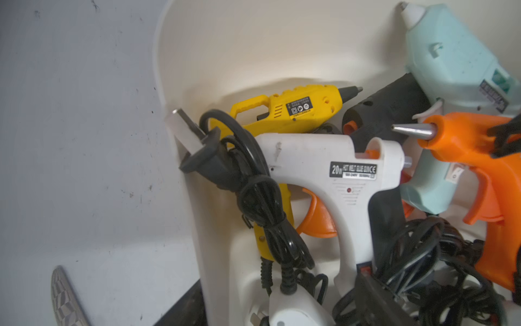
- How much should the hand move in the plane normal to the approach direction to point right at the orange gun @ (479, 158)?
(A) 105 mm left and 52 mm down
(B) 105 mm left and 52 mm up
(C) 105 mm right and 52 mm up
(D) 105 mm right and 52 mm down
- C
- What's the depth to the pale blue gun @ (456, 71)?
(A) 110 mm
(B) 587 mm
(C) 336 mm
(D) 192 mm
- A
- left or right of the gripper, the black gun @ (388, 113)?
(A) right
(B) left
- A
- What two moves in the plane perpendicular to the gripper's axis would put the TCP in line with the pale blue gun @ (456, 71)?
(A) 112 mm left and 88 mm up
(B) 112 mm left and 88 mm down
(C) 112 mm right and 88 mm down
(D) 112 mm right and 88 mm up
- D
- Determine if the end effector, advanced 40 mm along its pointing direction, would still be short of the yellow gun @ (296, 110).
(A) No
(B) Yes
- B
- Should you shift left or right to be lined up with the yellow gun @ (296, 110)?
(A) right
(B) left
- A
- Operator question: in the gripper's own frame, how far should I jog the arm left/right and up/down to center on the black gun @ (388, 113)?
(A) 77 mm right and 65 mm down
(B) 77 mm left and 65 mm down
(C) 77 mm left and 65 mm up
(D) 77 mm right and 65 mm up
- D
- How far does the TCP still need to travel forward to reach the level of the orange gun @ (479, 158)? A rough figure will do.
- 22 mm
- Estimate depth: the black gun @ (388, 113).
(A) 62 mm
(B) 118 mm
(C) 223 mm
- B
